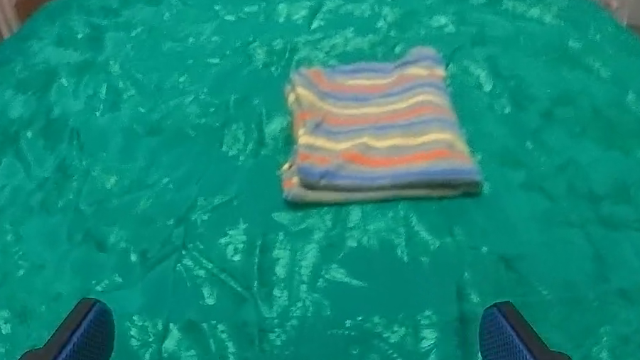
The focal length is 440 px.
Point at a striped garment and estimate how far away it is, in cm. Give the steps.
Location: (376, 131)
Edges: (294, 129), (457, 120)
Size in the image = √((457 − 294)² + (129 − 120)²) = 163 px
True size ≈ 18.6 cm
Distance from the camera = focal length × true size / size in the image = 440 × 18.6 / 163 = 50.2 cm
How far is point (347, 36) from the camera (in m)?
0.672
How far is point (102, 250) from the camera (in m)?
0.390
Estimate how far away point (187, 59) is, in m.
0.668
